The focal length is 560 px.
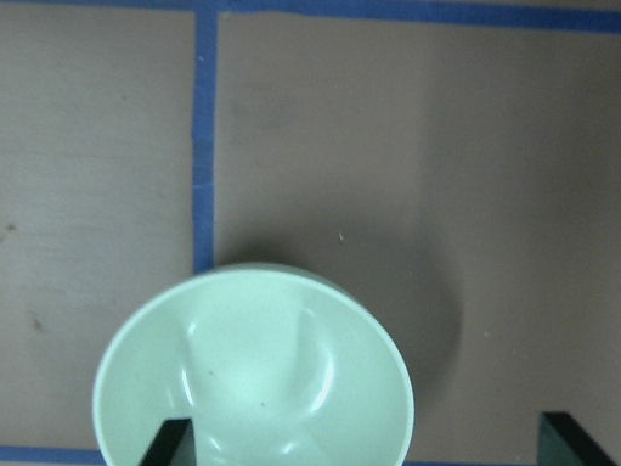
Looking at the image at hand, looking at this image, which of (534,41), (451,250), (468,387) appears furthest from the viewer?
(468,387)

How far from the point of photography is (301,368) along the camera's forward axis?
28.7 centimetres

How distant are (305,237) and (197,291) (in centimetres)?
5.7

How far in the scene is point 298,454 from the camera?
0.949ft

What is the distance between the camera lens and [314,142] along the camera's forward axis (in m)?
0.261

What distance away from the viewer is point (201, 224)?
10.77 inches

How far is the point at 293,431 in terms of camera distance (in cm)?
29.4

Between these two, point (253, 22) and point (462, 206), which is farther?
point (462, 206)

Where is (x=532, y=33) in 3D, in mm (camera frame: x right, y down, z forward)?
(99, -89, 246)

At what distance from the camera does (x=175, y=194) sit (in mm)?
269

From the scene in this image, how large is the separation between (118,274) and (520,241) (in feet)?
0.653

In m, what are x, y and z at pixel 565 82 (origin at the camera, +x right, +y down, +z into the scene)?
(0.117, -0.069, 0.252)

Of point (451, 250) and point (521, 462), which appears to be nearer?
point (451, 250)

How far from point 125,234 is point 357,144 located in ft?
0.395

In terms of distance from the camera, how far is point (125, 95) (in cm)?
25.7

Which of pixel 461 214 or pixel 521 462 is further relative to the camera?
pixel 521 462

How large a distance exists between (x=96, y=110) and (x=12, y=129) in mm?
41

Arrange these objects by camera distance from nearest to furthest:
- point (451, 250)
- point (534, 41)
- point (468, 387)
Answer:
point (534, 41) → point (451, 250) → point (468, 387)

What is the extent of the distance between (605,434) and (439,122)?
19.6cm

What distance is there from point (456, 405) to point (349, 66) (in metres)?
0.184

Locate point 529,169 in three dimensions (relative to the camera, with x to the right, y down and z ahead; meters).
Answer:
(0.104, -0.030, 0.263)

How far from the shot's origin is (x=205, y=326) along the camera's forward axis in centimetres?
28.1

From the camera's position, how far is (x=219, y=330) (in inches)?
11.12
